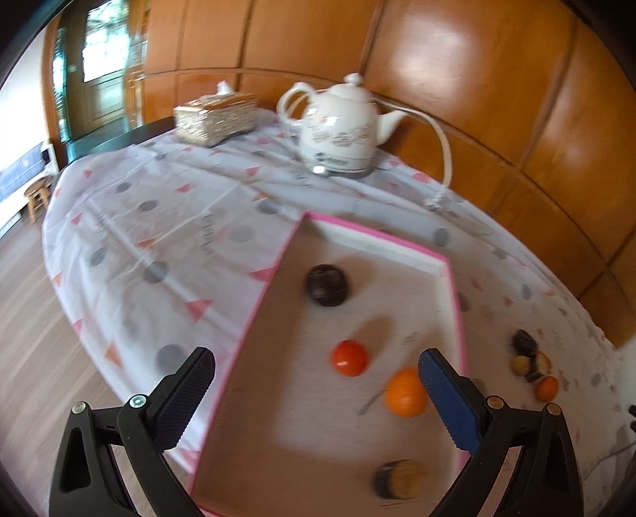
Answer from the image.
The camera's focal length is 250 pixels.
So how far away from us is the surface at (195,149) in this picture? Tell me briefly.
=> In camera coordinates, the surface at (195,149) has a depth of 39.8 cm.
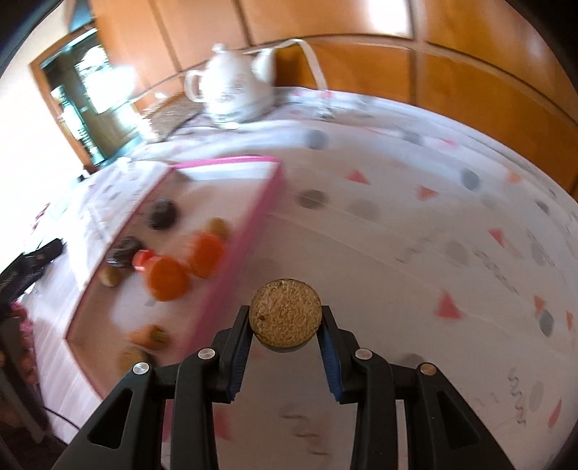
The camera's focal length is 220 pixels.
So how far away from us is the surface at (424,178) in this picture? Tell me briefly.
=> In camera coordinates, the surface at (424,178) has a depth of 21.6 cm.
